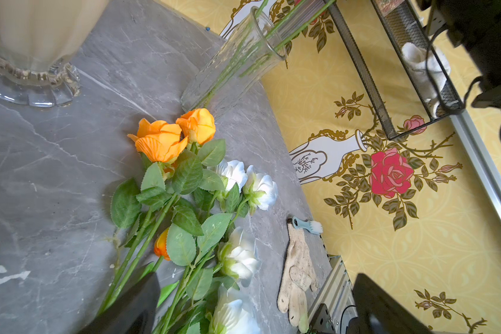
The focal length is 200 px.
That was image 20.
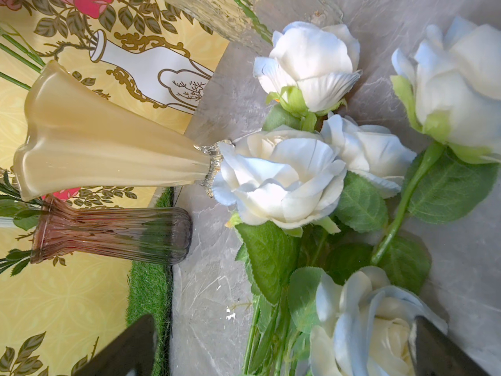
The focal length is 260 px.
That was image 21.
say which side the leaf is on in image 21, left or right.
Right

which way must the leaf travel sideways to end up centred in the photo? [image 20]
Right

